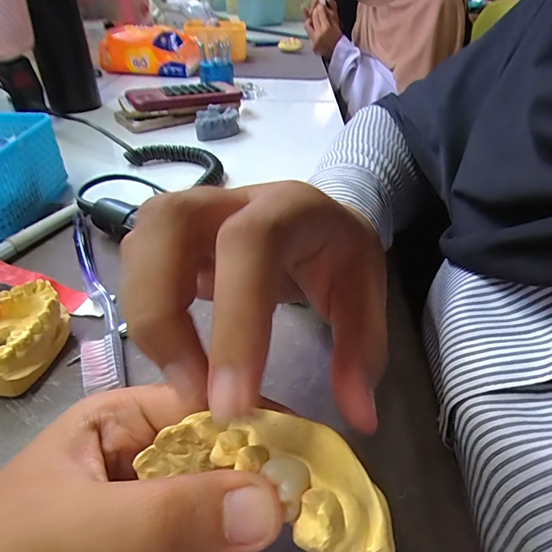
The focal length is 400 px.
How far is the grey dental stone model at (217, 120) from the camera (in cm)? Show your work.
Endpoints: (194, 122), (238, 122)
Physical size: about 5.7 cm
Size in the image = 238 - 194 = 44 px
Distance = focal length * physical size / size in the image = 400 * 5.7 / 44 = 51.8 cm
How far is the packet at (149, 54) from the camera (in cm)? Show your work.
Endpoints: (98, 47), (201, 53)
Physical size: about 19.1 cm
Size in the image = sqrt((201 - 98)^2 + (53 - 47)^2) = 103 px
Distance = focal length * physical size / size in the image = 400 * 19.1 / 103 = 74.2 cm
